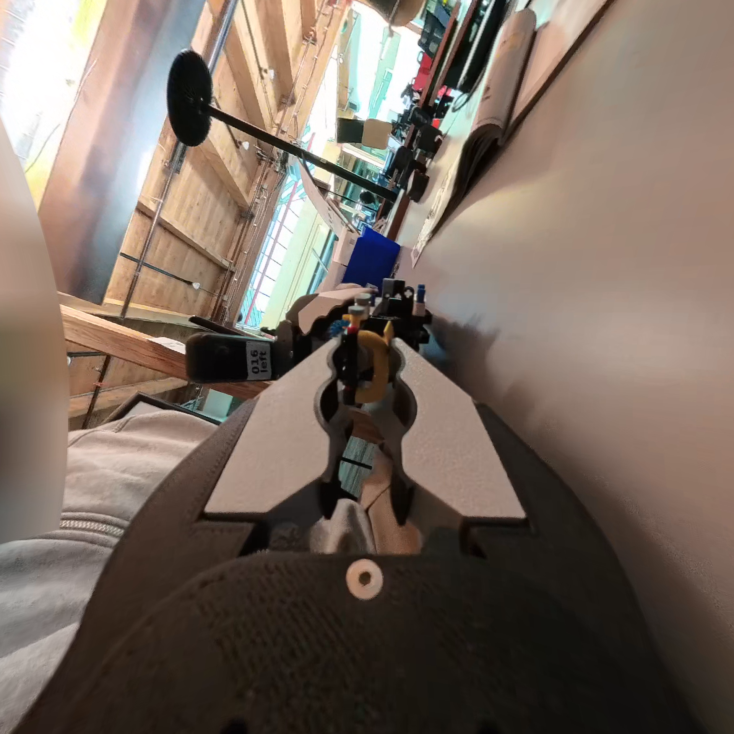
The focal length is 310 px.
Give me the range from the camera to pixel (631, 127). Give it in inches. Answer in a sentence. Judging by eye, pixel (631, 127) is 5 inches from the camera.
How far off is pixel (459, 243) from pixel (163, 55)? Give it in inches. Answer in a sentence. From pixel (163, 55) to pixel (459, 243) it is 132 inches.
How far is pixel (163, 55) from me, looking through this camera? Give it in inches. Answer in a sentence. In camera coordinates, pixel (163, 55) has a depth of 90 inches.
For this image, is pixel (616, 545) less than 5 inches away from the camera? Return a boolean. true
Pixel (459, 243) is how far from the camera? Give it in inches. Answer in a sentence. Looking through the camera, pixel (459, 243) is about 11 inches away.
please estimate depth for pixel (138, 316)
Give it in inches. Answer in a sentence. Pixel (138, 316) has a depth from the camera of 147 inches.
Can you tell how far pixel (182, 7) is from the camera? Give it in inches. Answer in a sentence. From the viewpoint of this photo, pixel (182, 7) is 89 inches away.
Is it more than 1 inch from the camera to pixel (686, 529)? Return a boolean. true
